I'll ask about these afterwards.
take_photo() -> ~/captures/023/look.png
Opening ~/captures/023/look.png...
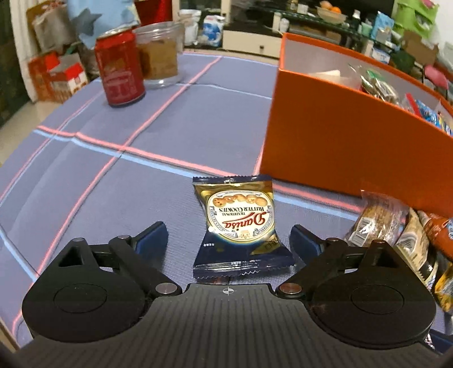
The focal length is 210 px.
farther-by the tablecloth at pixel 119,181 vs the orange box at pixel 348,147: 4.0 centimetres
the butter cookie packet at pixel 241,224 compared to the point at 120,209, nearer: the butter cookie packet at pixel 241,224
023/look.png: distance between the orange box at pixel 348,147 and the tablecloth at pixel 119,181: 20.4 centimetres
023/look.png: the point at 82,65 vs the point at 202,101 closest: the point at 202,101
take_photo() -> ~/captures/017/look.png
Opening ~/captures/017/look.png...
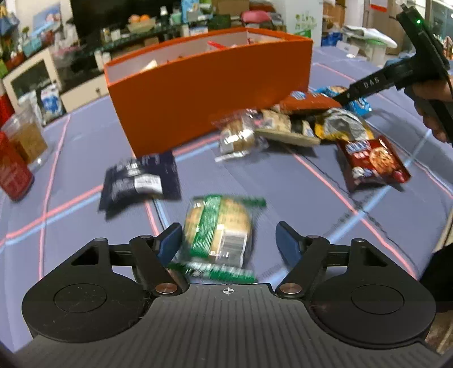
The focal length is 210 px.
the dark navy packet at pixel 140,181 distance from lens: 18.4 centimetres
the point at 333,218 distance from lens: 16.9 centimetres
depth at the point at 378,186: 18.8 centimetres
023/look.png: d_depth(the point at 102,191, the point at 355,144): 3.5 centimetres
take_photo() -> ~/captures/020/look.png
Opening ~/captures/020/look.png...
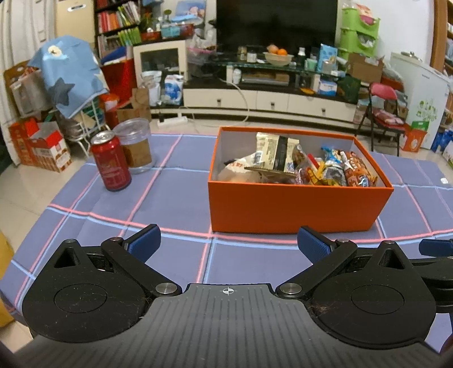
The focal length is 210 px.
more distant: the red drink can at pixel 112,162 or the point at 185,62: the point at 185,62
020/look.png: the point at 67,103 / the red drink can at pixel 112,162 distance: 101.7 centimetres
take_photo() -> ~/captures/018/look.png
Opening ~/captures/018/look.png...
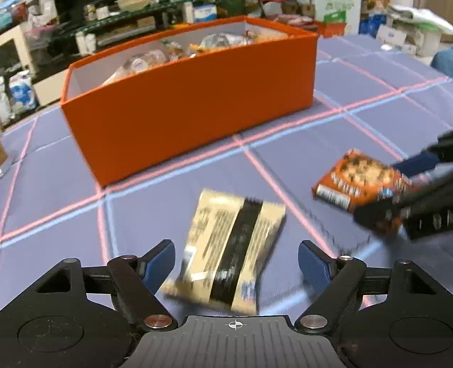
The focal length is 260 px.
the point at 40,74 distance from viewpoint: 121.8 centimetres
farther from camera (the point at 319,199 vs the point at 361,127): the point at 361,127
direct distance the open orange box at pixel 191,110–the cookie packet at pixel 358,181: 16.9 centimetres
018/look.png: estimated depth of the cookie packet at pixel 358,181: 20.1 centimetres
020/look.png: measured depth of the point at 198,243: 31.1 centimetres
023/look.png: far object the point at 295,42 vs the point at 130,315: the point at 295,42
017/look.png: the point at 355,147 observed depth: 19.1 centimetres
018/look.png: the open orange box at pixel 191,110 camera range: 25.4 centimetres
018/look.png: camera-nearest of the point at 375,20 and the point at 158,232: the point at 158,232
